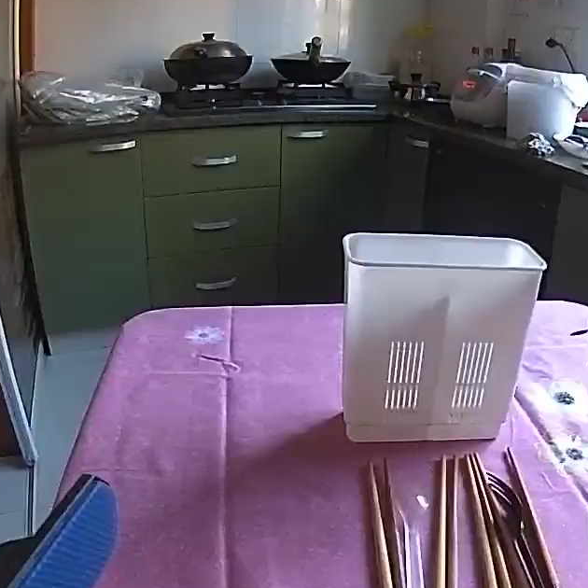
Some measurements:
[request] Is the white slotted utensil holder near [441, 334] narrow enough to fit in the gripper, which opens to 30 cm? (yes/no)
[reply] yes
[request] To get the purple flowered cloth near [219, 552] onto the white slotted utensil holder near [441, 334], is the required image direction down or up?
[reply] up
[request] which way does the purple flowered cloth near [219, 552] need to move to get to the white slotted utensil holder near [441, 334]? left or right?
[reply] right
